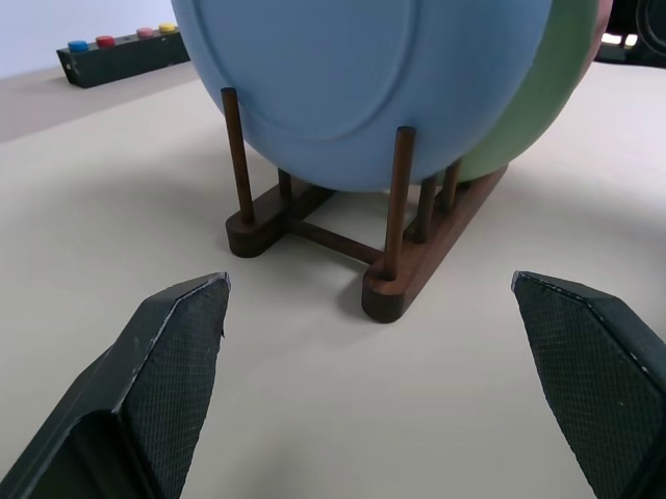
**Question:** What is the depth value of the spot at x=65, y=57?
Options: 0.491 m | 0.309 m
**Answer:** 0.491 m

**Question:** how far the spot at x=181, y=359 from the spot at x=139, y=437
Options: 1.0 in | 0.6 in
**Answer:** 0.6 in

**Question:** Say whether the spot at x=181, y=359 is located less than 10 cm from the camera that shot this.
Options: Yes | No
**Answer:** Yes

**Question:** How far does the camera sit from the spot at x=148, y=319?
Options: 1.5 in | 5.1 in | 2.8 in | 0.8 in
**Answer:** 2.8 in

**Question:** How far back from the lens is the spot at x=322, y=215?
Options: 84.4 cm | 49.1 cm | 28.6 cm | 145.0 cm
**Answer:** 28.6 cm

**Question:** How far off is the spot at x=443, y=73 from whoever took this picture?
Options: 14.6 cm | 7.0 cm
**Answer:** 14.6 cm

